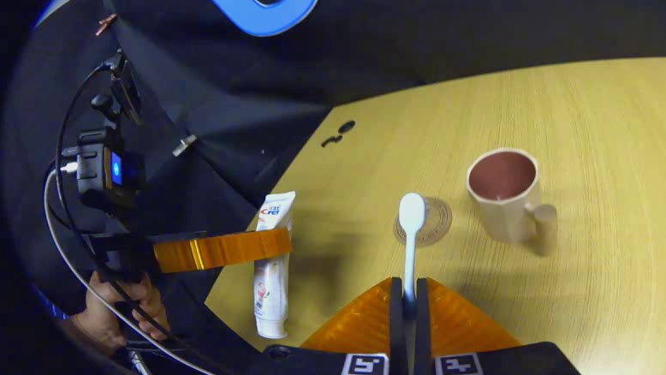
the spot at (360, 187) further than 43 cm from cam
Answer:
Yes.
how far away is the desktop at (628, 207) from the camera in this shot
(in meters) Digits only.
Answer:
0.18
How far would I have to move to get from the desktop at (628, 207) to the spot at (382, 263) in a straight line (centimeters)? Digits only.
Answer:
35
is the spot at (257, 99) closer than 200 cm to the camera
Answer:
Yes.
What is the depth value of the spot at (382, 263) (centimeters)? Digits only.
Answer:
40
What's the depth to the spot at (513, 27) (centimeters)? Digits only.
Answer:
36
